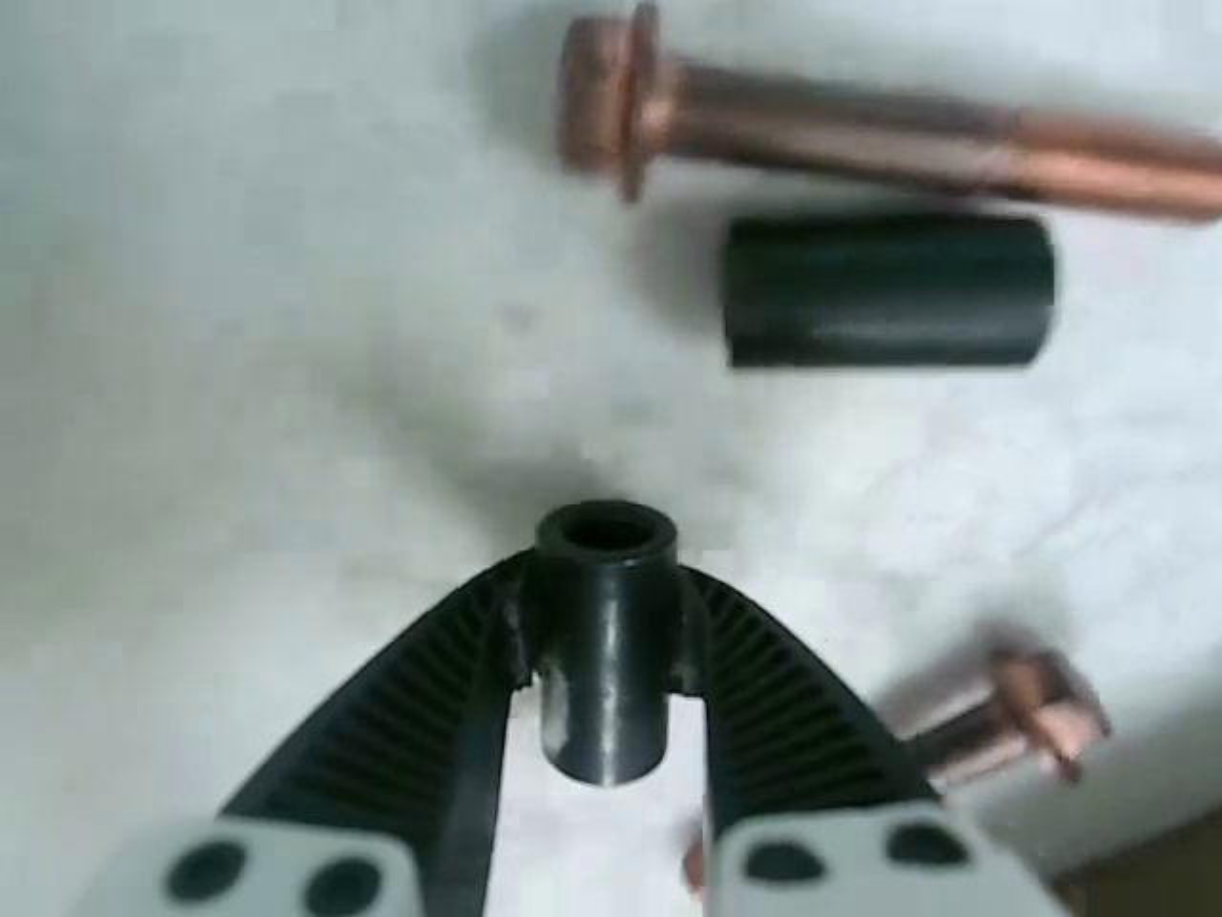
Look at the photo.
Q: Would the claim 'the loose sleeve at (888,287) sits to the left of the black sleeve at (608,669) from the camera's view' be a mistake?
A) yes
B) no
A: A)
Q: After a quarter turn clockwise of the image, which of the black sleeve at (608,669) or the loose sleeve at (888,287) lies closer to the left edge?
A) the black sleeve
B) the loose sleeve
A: A)
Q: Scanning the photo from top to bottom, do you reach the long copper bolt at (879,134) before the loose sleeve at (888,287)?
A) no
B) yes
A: B)
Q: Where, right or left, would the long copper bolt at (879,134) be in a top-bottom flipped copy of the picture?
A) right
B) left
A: A)
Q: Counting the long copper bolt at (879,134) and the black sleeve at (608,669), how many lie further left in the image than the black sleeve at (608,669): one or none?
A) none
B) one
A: A)
